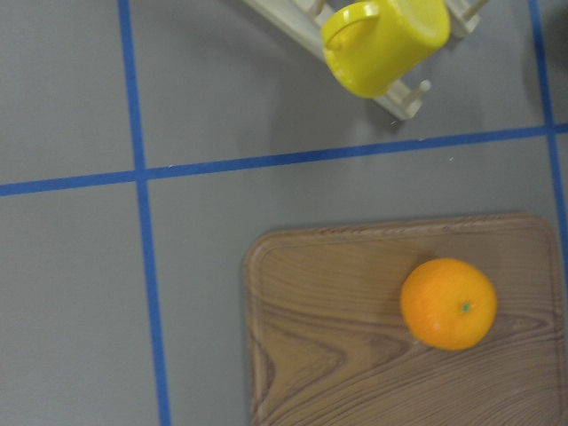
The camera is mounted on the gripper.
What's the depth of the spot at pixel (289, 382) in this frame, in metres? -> 0.367 metres.
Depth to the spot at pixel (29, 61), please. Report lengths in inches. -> Estimated at 14.6 inches.
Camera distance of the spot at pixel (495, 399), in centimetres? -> Close to 38.6 centimetres.
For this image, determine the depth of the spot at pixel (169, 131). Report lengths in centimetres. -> Estimated at 38.0 centimetres.
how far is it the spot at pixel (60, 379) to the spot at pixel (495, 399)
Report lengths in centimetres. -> Roughly 39.8 centimetres in a straight line.
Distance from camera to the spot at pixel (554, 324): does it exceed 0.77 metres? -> no
